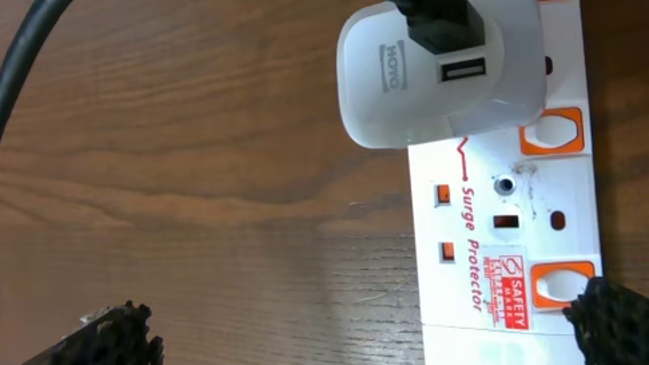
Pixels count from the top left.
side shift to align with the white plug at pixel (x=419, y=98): 2 cm to the right
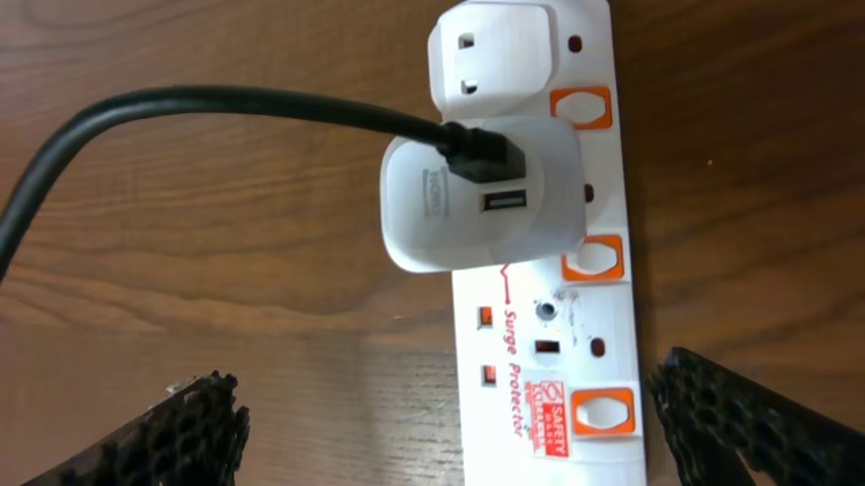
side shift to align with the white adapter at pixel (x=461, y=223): 1 cm to the right
